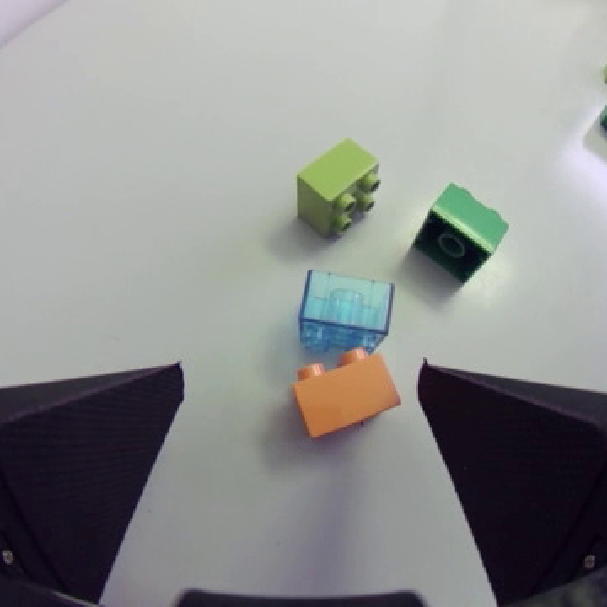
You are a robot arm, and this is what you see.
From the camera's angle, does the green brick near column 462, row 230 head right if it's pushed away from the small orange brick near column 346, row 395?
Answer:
Yes
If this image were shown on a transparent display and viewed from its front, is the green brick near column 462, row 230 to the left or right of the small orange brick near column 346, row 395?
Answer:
Right
